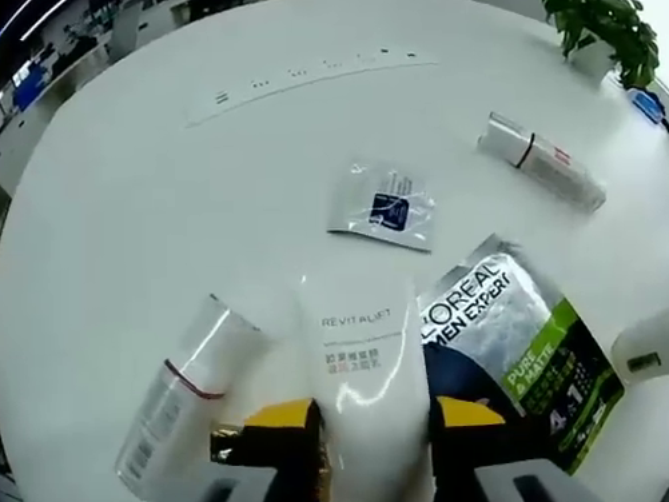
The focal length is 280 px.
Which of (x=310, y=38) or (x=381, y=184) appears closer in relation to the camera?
(x=381, y=184)

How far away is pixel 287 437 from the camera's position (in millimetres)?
76

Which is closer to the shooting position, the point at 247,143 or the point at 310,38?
the point at 247,143

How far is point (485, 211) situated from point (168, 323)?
21.5cm

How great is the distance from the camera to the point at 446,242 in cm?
16.0

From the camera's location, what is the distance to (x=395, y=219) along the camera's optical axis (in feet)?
0.55

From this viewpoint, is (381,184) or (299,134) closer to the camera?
(381,184)

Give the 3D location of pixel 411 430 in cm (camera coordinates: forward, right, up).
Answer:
(9.6, 3.0, -7.4)

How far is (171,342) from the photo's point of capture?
5.45 inches

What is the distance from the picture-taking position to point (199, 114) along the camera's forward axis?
238 mm

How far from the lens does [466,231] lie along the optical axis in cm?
16.4

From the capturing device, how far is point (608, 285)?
0.14 meters

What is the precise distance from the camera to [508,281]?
144 mm

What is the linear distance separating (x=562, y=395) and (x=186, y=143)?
1.117 ft

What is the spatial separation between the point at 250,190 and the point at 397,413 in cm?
16.0

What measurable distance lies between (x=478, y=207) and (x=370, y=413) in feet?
0.48

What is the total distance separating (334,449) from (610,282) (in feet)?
0.76

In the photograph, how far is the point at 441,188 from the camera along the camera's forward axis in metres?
0.18

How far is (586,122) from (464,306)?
1.260 feet

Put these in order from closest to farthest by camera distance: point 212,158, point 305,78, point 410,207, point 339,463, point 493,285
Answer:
point 339,463 → point 493,285 → point 410,207 → point 212,158 → point 305,78

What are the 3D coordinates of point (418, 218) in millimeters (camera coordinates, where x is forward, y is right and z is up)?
(168, 52, 21)

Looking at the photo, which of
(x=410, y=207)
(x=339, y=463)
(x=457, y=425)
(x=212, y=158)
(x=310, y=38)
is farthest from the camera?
(x=310, y=38)

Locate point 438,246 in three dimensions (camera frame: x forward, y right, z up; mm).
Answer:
(159, 61, 3)
